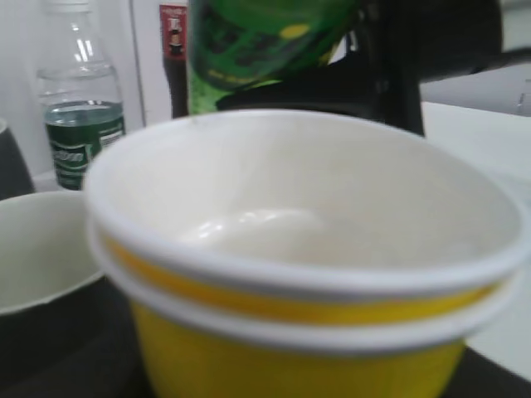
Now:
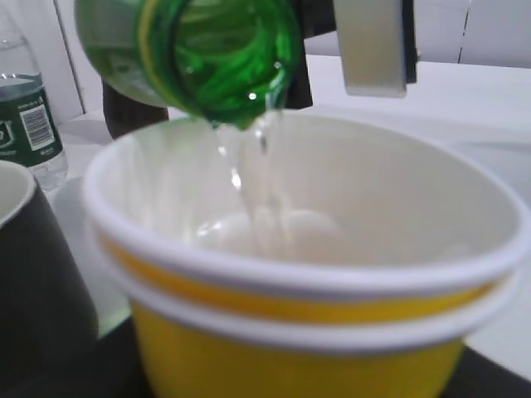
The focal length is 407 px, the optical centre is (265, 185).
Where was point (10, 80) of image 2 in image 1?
[92, 106]
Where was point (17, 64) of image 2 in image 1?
[104, 91]
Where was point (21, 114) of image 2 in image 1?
[101, 138]
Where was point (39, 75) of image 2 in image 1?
[120, 103]
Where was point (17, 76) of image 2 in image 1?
[102, 103]
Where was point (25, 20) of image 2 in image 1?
[105, 45]
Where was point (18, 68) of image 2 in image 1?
[105, 95]
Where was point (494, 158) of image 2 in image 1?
out of view
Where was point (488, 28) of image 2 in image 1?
out of view
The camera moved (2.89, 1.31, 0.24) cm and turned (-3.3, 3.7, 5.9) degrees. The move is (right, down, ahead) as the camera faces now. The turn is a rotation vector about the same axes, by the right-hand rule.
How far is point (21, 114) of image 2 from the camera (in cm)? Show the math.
In image 1: (101, 138)
Lens distortion: small
Corrected for the turn = (101, 138) rotated by (3.3, -3.7, -5.9) degrees = (63, 132)
Parallax in x = 63 − 21 = 42 px
Pixels from centre = 63 − 265 = -202 px
Depth = (focal length × move right − pixels from centre × move ahead) / parallax = (407 × 2.89 − (-202) × 0.24) / 42 = (1176.23 − (-48.48)) / 42 = 1224.71 / 42 = 29.2 cm
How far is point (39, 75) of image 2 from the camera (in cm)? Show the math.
In image 1: (120, 103)
Lens distortion: small
Corrected for the turn = (120, 103) rotated by (3.3, -3.7, -5.9) degrees = (78, 93)
Parallax in x = 78 − 39 = 39 px
Pixels from centre = 78 − 265 = -187 px
Depth = (focal length × move right − pixels from centre × move ahead) / parallax = (407 × 2.89 − (-187) × 0.24) / 39 = (1176.23 − (-44.88)) / 39 = 1221.11 / 39 = 31.3 cm
